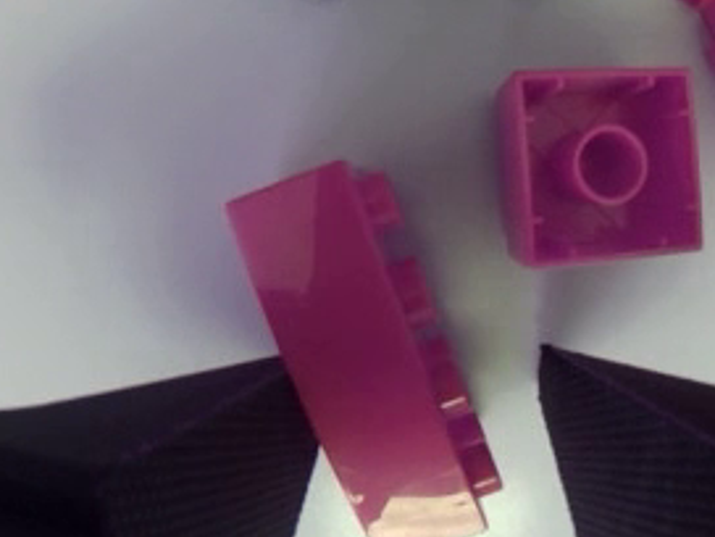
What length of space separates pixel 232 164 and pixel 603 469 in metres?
0.090

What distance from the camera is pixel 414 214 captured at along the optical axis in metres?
0.114

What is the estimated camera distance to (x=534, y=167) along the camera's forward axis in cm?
10.1

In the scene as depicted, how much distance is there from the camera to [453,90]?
11.0cm

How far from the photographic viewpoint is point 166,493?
6.9 centimetres

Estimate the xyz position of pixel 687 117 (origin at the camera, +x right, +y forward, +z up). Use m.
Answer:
(0.054, 0.086, 0.024)

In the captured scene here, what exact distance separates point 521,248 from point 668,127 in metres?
0.033

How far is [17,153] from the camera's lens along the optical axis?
0.120 meters

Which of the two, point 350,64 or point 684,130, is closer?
point 684,130

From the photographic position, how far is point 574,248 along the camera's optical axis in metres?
0.093

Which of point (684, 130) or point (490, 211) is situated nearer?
point (684, 130)

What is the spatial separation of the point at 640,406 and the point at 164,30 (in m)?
0.113

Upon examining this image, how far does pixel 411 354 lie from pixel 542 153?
0.043 metres

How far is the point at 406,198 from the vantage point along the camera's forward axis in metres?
0.114

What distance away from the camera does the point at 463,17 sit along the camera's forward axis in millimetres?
108

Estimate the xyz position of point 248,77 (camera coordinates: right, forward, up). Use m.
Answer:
(-0.022, 0.114, 0.037)

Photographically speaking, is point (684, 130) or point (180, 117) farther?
point (180, 117)
